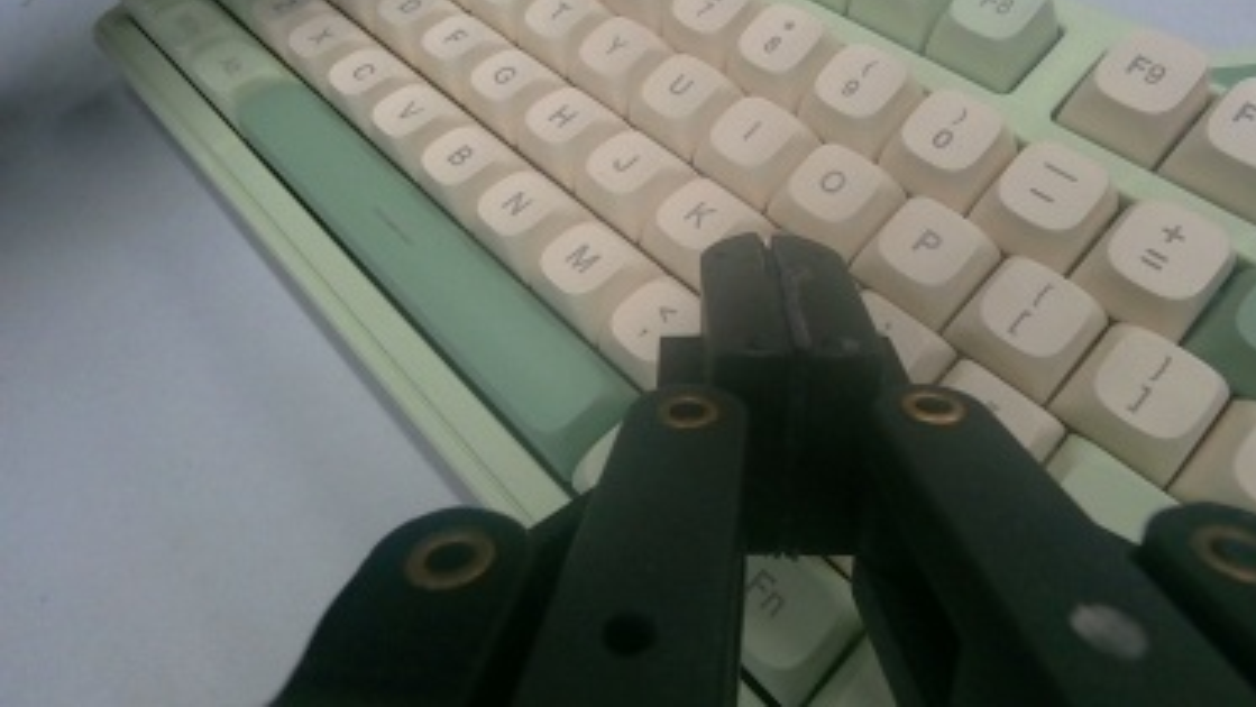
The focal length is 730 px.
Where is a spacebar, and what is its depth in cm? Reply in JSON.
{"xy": [533, 368], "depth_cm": 11.9}
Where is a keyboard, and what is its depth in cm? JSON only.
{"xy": [496, 95], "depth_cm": 14.6}
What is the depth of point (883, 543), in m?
0.074
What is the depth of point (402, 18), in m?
0.162
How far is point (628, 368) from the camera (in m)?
0.117
